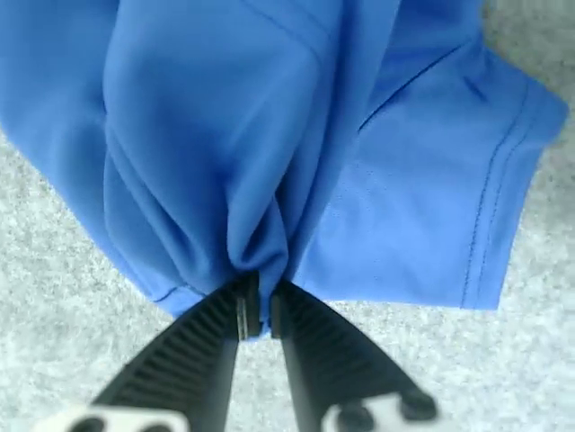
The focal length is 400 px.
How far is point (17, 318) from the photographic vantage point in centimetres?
21.3

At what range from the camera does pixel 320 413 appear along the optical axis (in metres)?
0.080

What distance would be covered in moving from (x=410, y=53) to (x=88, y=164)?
13.0 centimetres

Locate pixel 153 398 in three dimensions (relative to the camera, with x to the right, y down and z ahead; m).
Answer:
(-0.026, 0.036, 0.081)

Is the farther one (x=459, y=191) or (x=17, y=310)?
(x=17, y=310)

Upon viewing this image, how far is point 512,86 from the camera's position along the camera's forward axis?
0.161m

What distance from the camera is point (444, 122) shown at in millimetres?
169

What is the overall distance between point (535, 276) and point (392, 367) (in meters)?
0.145

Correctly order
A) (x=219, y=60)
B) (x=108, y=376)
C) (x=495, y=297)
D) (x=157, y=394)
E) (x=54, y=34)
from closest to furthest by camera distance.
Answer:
(x=157, y=394)
(x=219, y=60)
(x=54, y=34)
(x=495, y=297)
(x=108, y=376)

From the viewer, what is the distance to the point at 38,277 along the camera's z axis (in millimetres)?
205

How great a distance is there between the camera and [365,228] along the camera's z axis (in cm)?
19.0

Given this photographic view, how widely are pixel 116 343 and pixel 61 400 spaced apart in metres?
0.059

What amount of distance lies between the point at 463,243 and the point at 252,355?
0.123 m

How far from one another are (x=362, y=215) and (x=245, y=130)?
8.1 cm

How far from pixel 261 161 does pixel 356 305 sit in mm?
111

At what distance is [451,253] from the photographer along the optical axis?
193 mm

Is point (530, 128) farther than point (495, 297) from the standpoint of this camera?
No

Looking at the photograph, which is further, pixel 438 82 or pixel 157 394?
pixel 438 82

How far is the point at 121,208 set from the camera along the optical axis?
5.68 inches

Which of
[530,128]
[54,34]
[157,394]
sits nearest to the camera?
[157,394]

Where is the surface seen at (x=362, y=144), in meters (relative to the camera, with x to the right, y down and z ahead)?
(0.033, -0.031, 0.174)

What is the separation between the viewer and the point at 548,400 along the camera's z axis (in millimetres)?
222

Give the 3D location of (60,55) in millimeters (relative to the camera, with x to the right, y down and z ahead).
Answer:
(-81, -58, 146)
